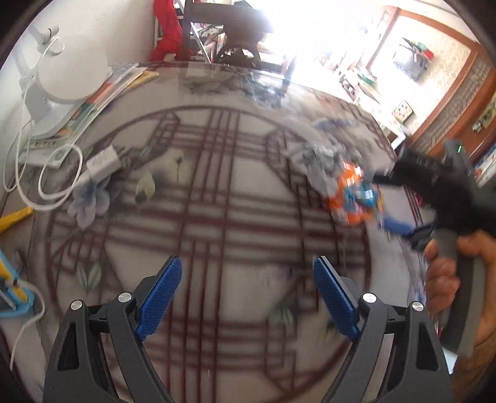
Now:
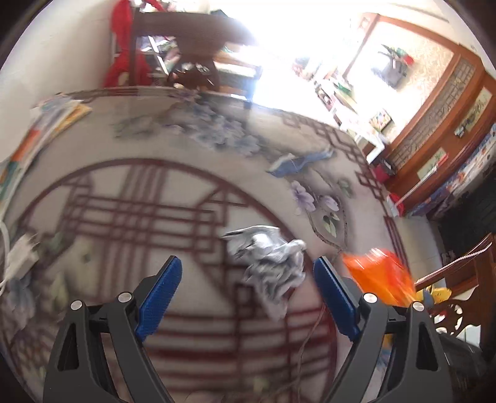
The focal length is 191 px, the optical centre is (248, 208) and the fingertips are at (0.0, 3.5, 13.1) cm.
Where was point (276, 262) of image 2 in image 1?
[328, 156]
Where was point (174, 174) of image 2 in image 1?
[245, 117]
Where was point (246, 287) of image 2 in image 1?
[304, 187]
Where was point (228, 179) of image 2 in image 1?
[284, 125]
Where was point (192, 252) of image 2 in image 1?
[266, 160]
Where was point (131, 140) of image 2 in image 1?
[205, 95]
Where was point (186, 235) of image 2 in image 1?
[261, 150]
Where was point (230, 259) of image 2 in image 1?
[292, 168]
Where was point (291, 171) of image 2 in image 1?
[326, 127]
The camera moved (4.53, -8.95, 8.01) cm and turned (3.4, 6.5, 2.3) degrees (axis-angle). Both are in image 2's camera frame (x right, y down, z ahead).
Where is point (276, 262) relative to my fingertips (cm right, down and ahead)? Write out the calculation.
Same point in image 1: (328, 156)
Lens distortion: too large to triangulate
Estimated depth ~ 13.0 cm
Right of the camera ~ 2.0 cm
Down from the camera ~ 3.8 cm
Offset = (right, down, depth) - fingertips = (2.0, 3.8, 13.0) - (0.0, 3.5, 13.1) = (2.0, 0.3, -0.1) cm
Would closing now pinch that exact spot? maybe
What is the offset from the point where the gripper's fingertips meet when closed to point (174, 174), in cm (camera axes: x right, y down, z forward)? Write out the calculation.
Same point in image 1: (245, 117)
Lens distortion: too large to triangulate
Estimated depth ~ 21.2 cm
Right of the camera ~ -8.8 cm
Down from the camera ~ -4.1 cm
Offset = (right, down, depth) - fingertips = (-8.8, -4.1, 21.2) - (0.0, 3.5, 13.1) = (-8.8, -7.6, 8.1) cm
Would closing now pinch that exact spot? no
